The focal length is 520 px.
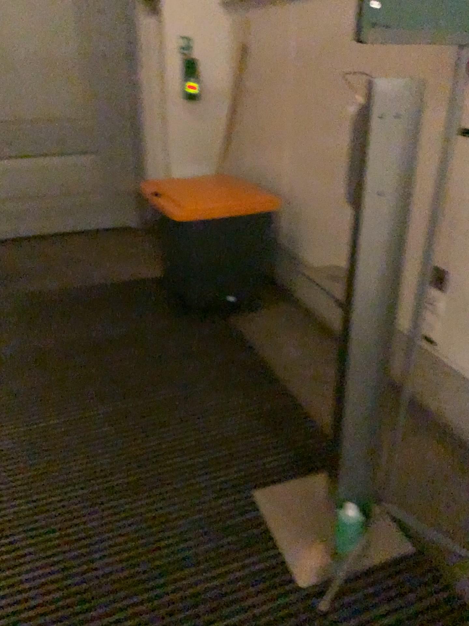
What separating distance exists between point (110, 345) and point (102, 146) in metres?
2.33

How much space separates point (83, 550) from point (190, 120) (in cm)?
306

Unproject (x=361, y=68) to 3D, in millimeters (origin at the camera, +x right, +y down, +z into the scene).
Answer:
(532, -987, 2178)

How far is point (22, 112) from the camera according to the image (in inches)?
160

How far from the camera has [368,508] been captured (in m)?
1.74

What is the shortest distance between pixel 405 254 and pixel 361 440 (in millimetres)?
837

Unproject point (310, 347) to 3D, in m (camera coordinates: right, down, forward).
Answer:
(0.40, 0.21, 2.72)

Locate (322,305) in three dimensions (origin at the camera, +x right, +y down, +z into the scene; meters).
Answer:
(0.47, 0.00, 2.79)

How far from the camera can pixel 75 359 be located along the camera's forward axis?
2584 millimetres

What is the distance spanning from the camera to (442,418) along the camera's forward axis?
210 centimetres

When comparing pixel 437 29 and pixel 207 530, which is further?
pixel 207 530

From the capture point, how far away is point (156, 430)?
6.93 ft

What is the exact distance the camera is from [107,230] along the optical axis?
4566 mm

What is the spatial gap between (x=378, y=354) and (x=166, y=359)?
1.35 m

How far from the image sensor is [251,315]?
120 inches

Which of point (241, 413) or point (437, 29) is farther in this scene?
point (241, 413)

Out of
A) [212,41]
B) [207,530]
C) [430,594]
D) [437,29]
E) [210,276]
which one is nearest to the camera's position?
[437,29]

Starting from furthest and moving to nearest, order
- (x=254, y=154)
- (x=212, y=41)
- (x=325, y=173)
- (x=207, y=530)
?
1. (x=212, y=41)
2. (x=254, y=154)
3. (x=325, y=173)
4. (x=207, y=530)

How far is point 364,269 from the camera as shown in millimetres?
1327

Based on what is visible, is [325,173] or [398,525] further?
[325,173]

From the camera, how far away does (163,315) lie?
3.03 meters

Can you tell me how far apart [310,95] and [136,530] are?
6.86ft

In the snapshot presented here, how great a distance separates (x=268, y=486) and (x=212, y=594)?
1.46 feet
